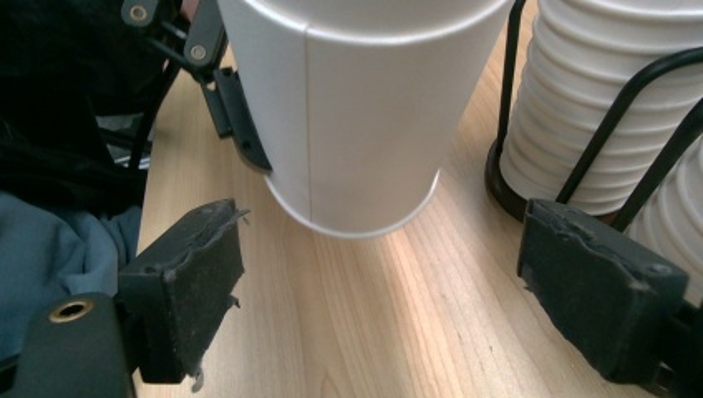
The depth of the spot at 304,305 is 23.3 cm.
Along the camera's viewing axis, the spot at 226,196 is 30.0 cm out.
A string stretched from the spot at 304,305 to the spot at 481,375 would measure 11.2 cm.
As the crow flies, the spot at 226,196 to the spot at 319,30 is 24.4 cm.
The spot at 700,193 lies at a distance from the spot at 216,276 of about 16.5 cm.
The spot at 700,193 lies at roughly 13.0 cm from the camera.
